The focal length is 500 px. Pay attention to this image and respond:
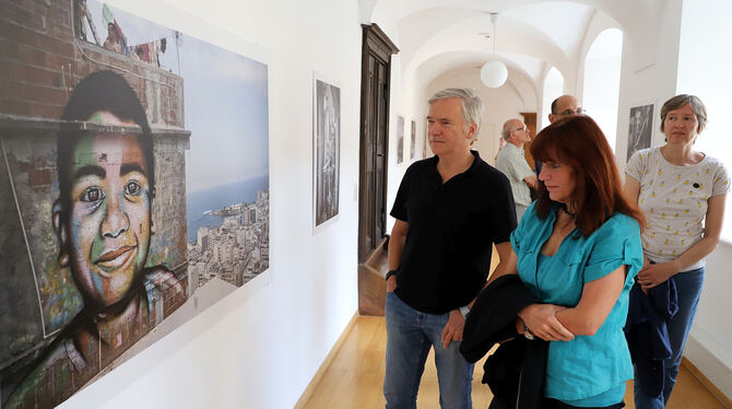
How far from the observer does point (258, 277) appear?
2.35m

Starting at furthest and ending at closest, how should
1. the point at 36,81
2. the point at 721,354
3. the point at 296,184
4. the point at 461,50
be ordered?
the point at 461,50, the point at 721,354, the point at 296,184, the point at 36,81

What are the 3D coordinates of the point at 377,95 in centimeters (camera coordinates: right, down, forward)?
(13, -121, 555)

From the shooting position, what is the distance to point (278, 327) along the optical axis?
272 cm

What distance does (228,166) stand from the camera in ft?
6.42

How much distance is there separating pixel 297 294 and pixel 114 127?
192 centimetres

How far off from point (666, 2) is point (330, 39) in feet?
10.7

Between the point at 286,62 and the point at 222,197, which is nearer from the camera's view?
the point at 222,197

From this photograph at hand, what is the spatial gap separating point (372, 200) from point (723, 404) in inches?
141

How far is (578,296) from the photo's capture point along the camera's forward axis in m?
1.47

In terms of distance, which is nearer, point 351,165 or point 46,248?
point 46,248

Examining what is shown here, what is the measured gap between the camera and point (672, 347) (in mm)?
2531

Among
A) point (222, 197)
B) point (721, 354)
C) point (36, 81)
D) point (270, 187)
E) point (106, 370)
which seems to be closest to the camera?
point (36, 81)

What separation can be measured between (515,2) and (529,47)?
9.32 ft

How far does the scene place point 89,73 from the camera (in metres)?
1.21

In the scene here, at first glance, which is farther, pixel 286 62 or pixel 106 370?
pixel 286 62

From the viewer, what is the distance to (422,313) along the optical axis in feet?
6.82

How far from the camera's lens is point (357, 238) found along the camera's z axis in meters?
4.90

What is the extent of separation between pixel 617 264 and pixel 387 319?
3.60 ft

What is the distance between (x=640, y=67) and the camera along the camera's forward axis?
5.18 metres

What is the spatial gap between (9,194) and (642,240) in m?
2.80

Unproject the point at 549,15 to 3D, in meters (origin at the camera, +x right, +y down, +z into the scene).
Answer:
(2.85, -2.94, 7.78)

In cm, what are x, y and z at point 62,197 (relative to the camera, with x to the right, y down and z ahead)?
(-69, -2, 113)
